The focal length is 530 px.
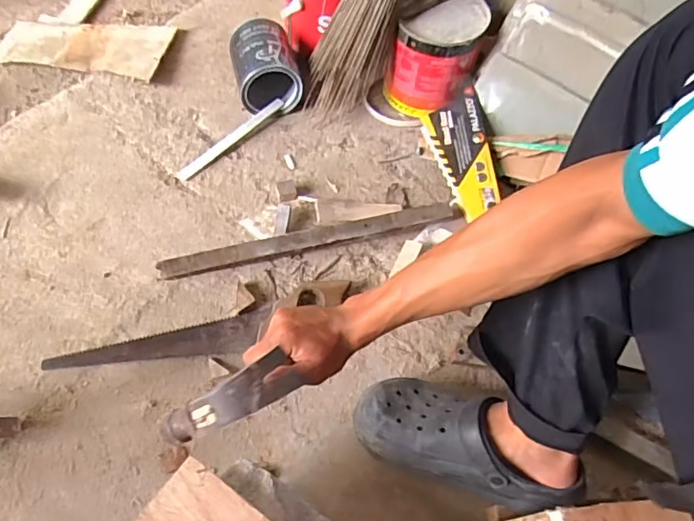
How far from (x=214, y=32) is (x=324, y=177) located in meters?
0.42

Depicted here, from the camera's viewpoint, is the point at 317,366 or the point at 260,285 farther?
the point at 260,285

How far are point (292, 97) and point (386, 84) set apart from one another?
0.571 feet

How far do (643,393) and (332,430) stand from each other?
0.43 m

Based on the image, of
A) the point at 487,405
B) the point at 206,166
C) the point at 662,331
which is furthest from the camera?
the point at 206,166

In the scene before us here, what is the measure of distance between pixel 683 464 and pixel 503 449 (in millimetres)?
205

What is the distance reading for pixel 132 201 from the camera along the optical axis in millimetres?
831

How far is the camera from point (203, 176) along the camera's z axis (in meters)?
0.88

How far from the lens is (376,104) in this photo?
1.03 metres

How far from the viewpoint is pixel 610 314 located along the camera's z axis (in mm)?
503

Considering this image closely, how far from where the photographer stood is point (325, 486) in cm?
64.5

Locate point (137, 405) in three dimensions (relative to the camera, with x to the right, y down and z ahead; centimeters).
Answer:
(-27.9, 19.3, 66.5)

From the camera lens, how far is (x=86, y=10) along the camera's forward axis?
1.11m

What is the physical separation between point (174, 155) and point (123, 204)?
12.9 cm

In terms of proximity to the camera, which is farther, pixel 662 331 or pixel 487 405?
pixel 487 405

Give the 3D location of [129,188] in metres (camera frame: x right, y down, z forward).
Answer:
(-0.357, -0.115, 0.841)

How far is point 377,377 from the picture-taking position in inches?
29.08

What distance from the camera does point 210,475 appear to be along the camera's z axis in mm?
496

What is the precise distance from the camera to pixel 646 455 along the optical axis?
27.74 inches

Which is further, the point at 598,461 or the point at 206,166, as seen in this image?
the point at 206,166

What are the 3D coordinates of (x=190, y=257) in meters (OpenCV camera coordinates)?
(-0.233, -0.003, 0.765)

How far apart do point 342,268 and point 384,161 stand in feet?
0.78

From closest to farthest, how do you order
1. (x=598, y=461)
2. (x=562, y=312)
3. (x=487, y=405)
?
(x=562, y=312)
(x=487, y=405)
(x=598, y=461)
